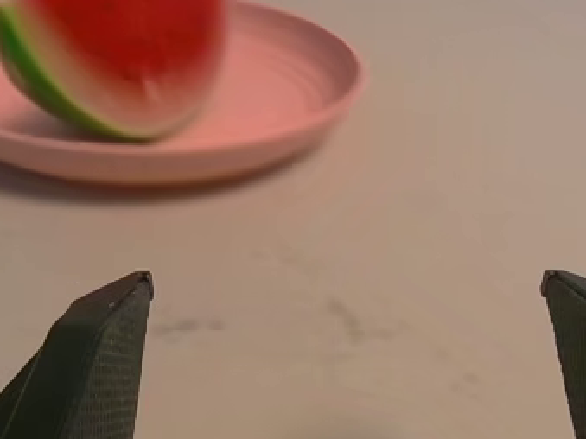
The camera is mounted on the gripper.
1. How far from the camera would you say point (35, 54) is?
About 21.9 cm
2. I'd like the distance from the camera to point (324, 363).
About 19.1 cm
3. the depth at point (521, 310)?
About 21.6 cm
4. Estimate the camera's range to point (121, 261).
About 22.1 cm
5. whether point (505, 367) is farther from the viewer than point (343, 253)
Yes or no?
No
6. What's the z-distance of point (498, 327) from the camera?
About 20.9 cm
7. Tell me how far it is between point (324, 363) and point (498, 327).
About 5.8 cm
